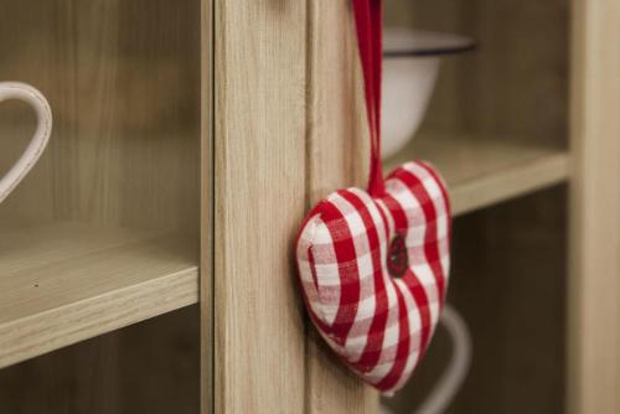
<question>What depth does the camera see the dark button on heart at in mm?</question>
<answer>approx. 797 mm</answer>
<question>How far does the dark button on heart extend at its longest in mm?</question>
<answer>approx. 22 mm</answer>
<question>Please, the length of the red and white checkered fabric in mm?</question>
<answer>approx. 103 mm</answer>
